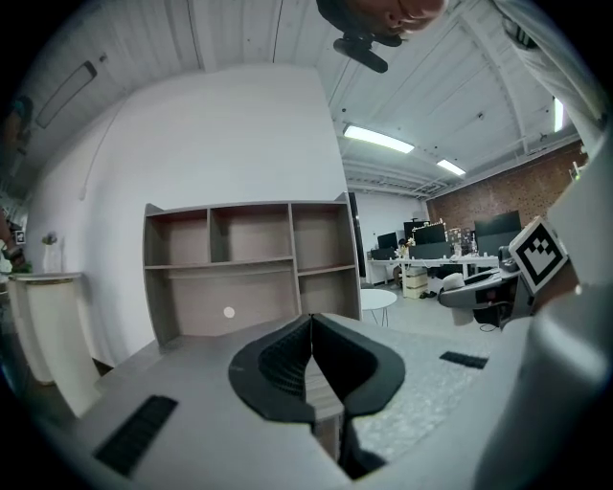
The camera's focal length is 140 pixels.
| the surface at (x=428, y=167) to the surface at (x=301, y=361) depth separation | 269.5 cm. |
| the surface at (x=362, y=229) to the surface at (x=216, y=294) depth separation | 322.2 cm. |
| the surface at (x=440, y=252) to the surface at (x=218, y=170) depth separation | 115.7 cm. |
